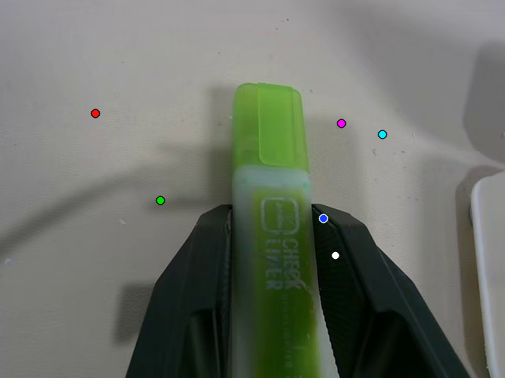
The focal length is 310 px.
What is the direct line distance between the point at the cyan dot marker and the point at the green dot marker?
Looks like 9.1 centimeters.
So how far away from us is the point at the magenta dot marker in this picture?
Estimated at 12.1 centimeters.
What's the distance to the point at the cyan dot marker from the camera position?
Its depth is about 12.6 centimeters.
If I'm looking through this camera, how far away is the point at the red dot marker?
Its depth is about 10.8 centimeters.
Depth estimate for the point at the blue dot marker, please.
Maybe 8.9 centimeters.
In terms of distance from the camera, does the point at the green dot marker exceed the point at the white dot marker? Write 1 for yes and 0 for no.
1
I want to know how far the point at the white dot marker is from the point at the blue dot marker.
1.5 centimeters or so.
